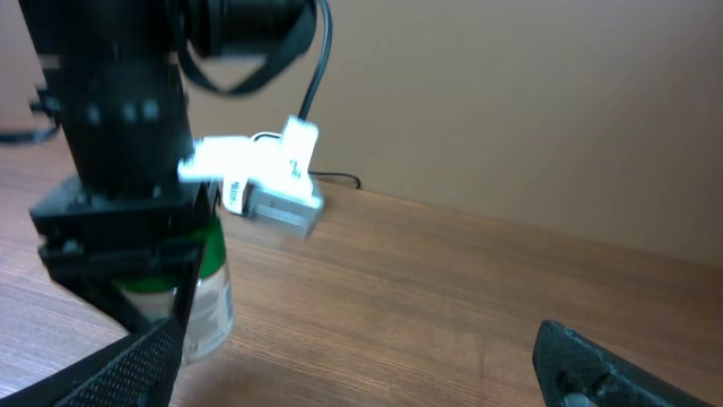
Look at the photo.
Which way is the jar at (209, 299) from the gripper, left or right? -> Left, that's it.
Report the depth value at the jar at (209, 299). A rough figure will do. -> The depth is 0.22m.
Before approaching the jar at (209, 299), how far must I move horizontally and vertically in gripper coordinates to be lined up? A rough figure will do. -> The gripper should go 0.09m left and 0.07m down.
